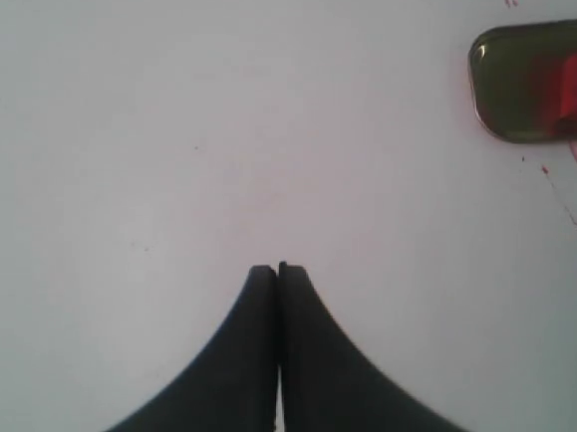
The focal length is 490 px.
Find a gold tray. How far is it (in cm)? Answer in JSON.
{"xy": [515, 78], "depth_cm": 33.9}
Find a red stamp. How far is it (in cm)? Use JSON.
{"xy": [575, 89], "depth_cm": 33.4}
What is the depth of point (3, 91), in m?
0.365
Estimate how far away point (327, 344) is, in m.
0.081
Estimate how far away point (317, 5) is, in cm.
36.7
